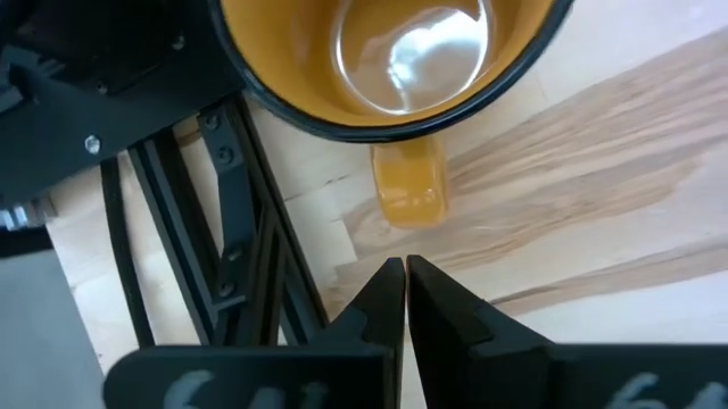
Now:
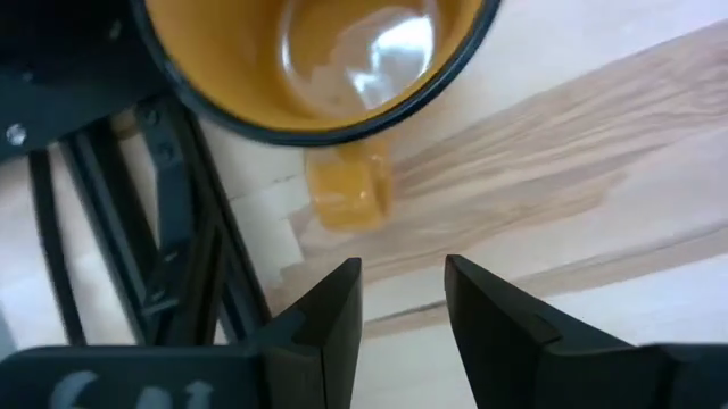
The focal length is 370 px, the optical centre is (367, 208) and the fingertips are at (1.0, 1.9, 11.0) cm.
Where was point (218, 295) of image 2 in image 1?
[279, 295]
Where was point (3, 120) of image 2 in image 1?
[82, 132]
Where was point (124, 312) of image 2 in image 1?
[188, 311]
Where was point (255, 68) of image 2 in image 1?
[309, 67]
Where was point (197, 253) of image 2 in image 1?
[259, 252]
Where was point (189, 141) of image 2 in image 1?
[247, 144]
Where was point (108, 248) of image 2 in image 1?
[173, 248]
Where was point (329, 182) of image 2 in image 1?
[391, 178]
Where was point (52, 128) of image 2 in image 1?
[124, 137]
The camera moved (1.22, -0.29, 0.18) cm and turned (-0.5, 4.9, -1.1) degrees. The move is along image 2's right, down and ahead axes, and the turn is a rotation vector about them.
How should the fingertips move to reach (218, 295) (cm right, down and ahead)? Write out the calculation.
Match in image 1: (279, 295)
Lens distortion: small
With the camera's turn undone = (279, 295) rotated by (0.5, -4.9, 1.1) degrees = (243, 292)
Shift in x = 243 - 218 = 25 px
Pixels from centre = 243 - 367 = -124 px
Depth = (focal length * move right - pixels from centre * move ahead) / shift = (370 * 1.22 - (-124) * 0.18) / 25 = (451.4 - (-22.32)) / 25 = 473.72 / 25 = 18.9 cm
Right of the camera = (x - centre x) * depth / focal length = (218 - 367) * 18.9 / 370 = -7.6 cm
Down from the camera = (y - centre y) * depth / focal length = (295 - 208) * 18.9 / 370 = 4.4 cm
From the fingertips = (right, down, depth) - fingertips = (-7.6, 4.4, 18.9) - (1.0, 1.9, 11.0) = (-8.6, 2.5, 7.9) cm
Would closing now pinch that exact spot? no
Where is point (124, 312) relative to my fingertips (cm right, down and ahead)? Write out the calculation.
Match in image 1: (188, 311)
Lens distortion: small
With the camera's turn undone = (188, 311) rotated by (0.5, -4.9, 1.1) degrees = (146, 308)
Shift in x = 146 - 124 = 22 px
Pixels from centre = 146 - 367 = -221 px
Depth = (focal length * move right - pixels from centre * move ahead) / shift = (370 * 1.22 - (-221) * 0.18) / 22 = (451.4 - (-39.78)) / 22 = 491.18 / 22 = 22.3 cm
Right of the camera: about -14.9 cm
Down from the camera: about 6.4 cm
From the fingertips = (right, down, depth) - fingertips = (-14.9, 6.4, 22.3) - (1.0, 1.9, 11.0) = (-15.9, 4.5, 11.3) cm
Would closing now pinch that exact spot? no
